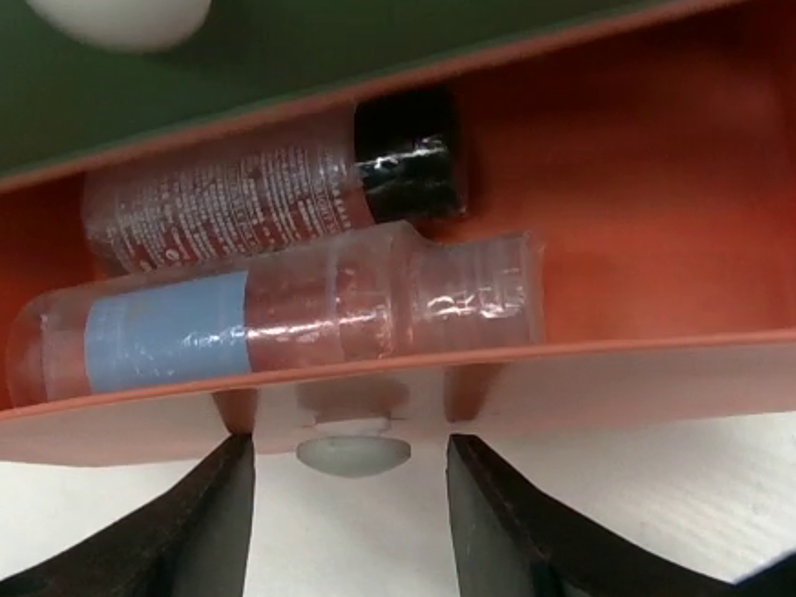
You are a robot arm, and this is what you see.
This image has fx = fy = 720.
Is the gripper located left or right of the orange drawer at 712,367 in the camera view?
left
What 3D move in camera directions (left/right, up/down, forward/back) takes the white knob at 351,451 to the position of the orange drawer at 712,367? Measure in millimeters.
right by 56, up by 20, back by 47
